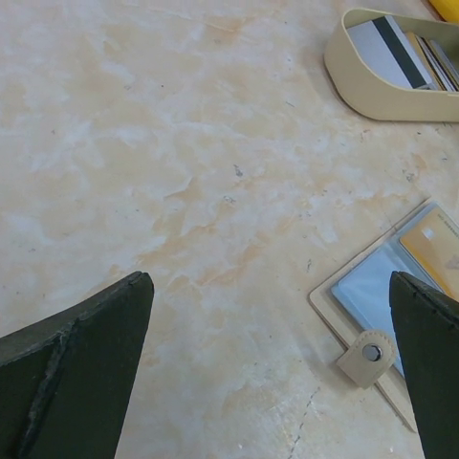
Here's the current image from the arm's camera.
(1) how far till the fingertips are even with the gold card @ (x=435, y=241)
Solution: Something like 110 millimetres.
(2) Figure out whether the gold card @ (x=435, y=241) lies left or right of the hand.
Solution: The gold card @ (x=435, y=241)? right.
